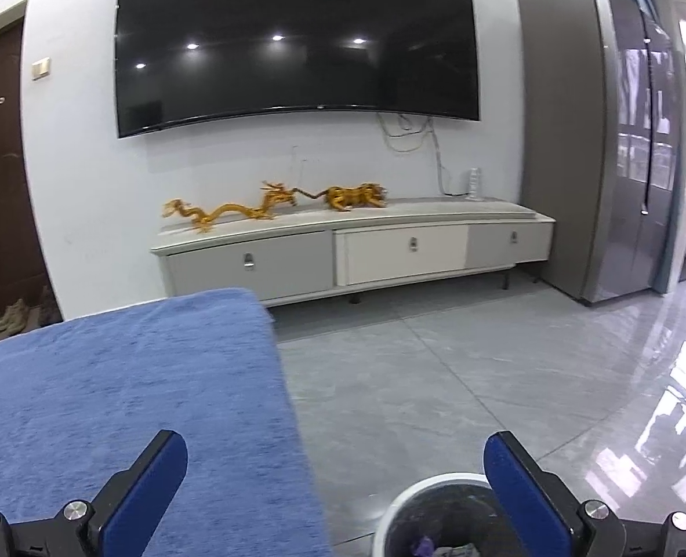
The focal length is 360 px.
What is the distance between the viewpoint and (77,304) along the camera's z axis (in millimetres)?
1298

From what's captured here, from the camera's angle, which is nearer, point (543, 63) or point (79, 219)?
point (79, 219)

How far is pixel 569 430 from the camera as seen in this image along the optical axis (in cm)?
82.0

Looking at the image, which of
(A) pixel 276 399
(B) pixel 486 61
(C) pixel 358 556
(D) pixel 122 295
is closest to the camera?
(A) pixel 276 399

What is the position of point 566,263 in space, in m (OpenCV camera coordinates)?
(1.167, -0.121, 1.613)

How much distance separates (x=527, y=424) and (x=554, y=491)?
99.8 centimetres

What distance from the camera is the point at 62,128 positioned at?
102.8 cm

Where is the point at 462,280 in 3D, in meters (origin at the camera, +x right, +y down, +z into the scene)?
(0.622, 0.000, 1.795)

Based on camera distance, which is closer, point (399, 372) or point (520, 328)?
point (399, 372)

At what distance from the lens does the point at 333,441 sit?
849 mm

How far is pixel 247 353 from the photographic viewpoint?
15.50 inches

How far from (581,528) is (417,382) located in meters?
1.063

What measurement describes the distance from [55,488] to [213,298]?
0.364 meters

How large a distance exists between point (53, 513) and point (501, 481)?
1.084 feet

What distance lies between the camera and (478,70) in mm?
1437

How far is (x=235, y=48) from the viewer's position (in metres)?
1.115

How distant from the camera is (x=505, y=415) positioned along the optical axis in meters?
0.905

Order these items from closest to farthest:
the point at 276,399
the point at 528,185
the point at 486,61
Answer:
the point at 276,399
the point at 486,61
the point at 528,185

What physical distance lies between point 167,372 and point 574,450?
0.998 meters

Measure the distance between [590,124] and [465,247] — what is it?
92.7 cm

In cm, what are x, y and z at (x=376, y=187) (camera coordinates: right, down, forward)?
(13.6, -38.0, 144.7)

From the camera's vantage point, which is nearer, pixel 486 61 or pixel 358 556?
pixel 358 556

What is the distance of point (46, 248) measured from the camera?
116.5 cm
